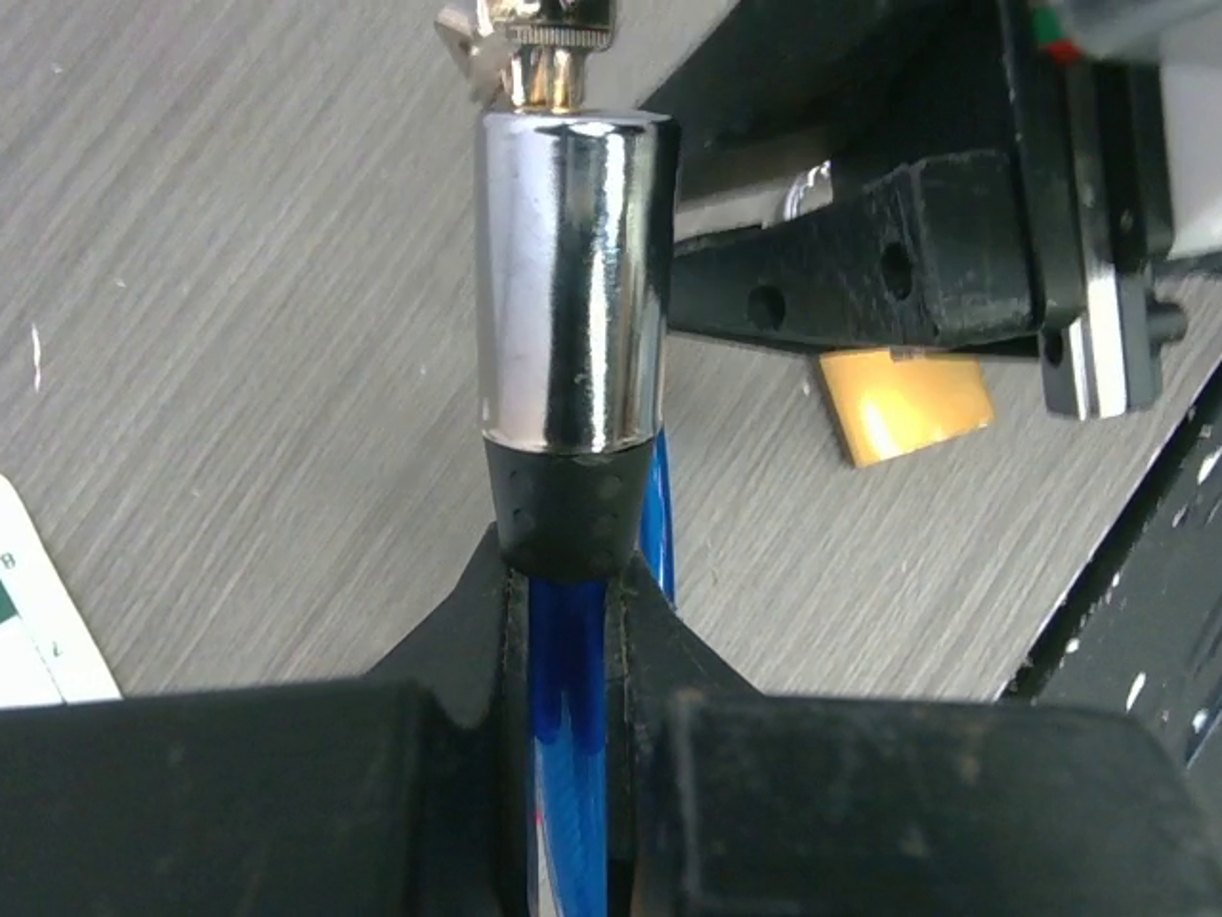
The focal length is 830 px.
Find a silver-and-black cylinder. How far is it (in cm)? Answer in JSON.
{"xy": [577, 170], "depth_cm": 8.7}
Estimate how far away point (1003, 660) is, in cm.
31.4
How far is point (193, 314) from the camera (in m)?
0.313
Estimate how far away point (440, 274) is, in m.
0.317
